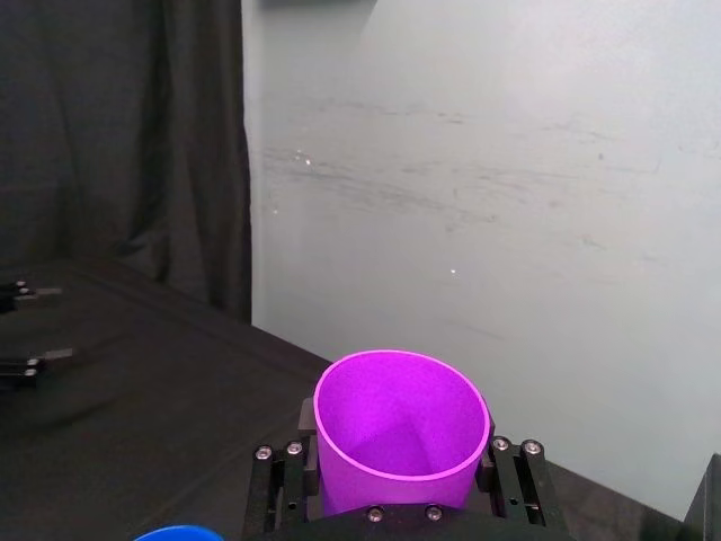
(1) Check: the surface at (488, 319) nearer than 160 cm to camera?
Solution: yes
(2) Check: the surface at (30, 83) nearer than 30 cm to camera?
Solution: no
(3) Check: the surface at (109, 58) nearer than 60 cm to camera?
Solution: no
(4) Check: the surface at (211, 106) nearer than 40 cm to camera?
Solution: no
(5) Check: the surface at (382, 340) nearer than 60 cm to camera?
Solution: no
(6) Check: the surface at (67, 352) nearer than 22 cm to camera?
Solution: no
